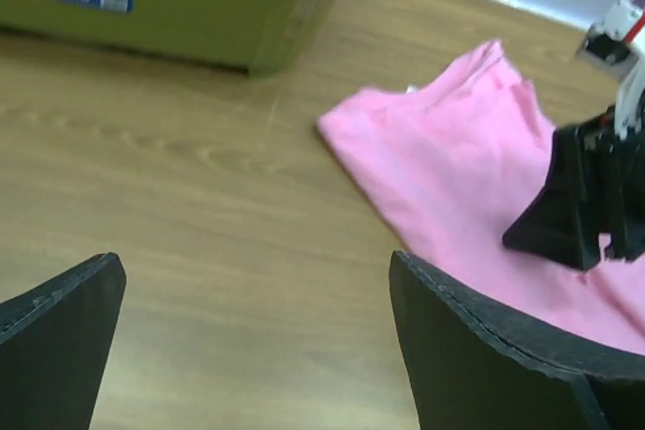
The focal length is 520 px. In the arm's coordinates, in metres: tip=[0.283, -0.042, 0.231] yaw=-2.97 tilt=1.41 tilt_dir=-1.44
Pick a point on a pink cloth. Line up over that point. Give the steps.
Pink cloth: pixel (449, 157)
Where the gripper would land: (181, 392)
Gap right in the image ~ 0.230 m
Gap up in the image ~ 0.218 m
Image right, in the arm's axes = (cos(yaw), sin(yaw)) = (cos(-2.97), sin(-2.97)) = (-0.985, -0.171)
Image up, in the arm's axes = (-sin(yaw), cos(yaw)) = (0.171, -0.985)
Move = gap right * image right + gap up * image up = 0.230 * (-0.985, -0.171) + 0.218 * (0.171, -0.985) = (-0.189, -0.254) m
Target = tip + move = (0.283, -0.042) + (-0.189, -0.254) = (0.094, -0.296) m
Distance to move = sqrt((-0.189)**2 + (-0.254)**2) = 0.317 m
Lined up to begin with (within 0.02 m)? 0.317 >= 0.02, so no
